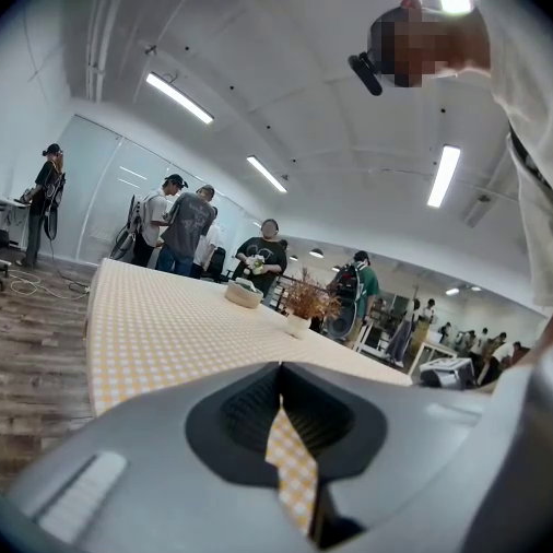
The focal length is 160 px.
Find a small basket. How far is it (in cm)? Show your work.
Location: (245, 292)
Endpoints: (227, 290), (260, 301)
Size in the image = sqrt((260 - 227)^2 + (301 - 290)^2) = 35 px
Physical size ≈ 17.4 cm
Depth = focal length * physical size / size in the image = 160 * 17.4 / 35 = 79.5 cm
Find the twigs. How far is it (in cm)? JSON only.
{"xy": [305, 297], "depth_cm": 57.4}
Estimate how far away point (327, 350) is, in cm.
58.2
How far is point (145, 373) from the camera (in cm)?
18.3
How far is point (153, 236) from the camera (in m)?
1.66
